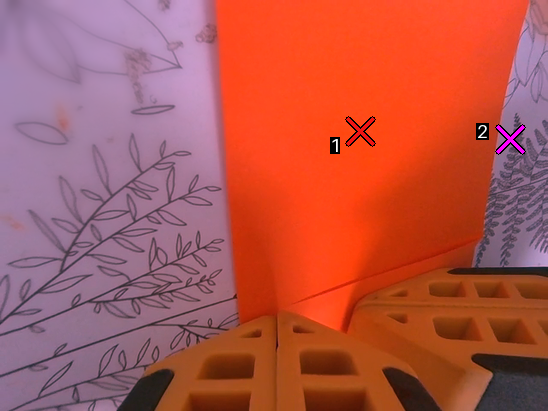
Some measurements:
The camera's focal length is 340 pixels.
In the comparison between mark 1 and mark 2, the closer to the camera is mark 1.
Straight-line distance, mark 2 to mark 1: 0.070 metres.
